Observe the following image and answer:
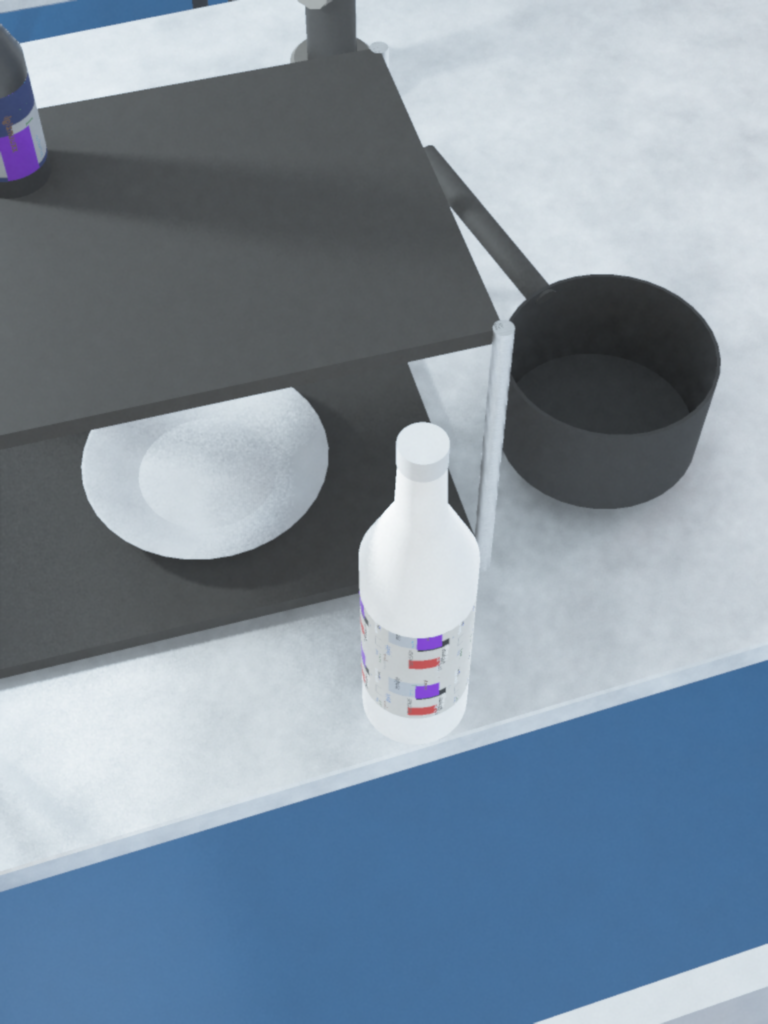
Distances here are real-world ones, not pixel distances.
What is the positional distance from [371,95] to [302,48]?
439 millimetres

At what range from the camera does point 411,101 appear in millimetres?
1456

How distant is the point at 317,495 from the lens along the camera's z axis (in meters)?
1.158

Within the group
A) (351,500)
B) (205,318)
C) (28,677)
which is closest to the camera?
(205,318)

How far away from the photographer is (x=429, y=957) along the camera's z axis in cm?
169.7

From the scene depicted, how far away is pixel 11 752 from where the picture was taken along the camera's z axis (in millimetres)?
1043

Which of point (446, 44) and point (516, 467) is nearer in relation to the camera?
point (516, 467)

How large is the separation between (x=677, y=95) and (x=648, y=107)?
36mm

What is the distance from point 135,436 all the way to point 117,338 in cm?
27.5

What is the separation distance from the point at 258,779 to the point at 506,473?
329mm

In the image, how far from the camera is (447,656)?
95.4 cm

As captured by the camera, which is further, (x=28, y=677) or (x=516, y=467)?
(x=516, y=467)

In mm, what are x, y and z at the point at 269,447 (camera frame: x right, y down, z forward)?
(-93, -52, 1181)

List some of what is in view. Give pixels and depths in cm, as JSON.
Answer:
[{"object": "plate", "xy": [208, 475], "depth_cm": 116.5}]

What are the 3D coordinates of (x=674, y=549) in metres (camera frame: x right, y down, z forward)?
(0.227, 0.029, 1.144)

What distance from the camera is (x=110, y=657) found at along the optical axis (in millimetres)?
1088

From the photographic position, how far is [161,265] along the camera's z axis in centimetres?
94.9

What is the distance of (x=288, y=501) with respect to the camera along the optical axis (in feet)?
3.735
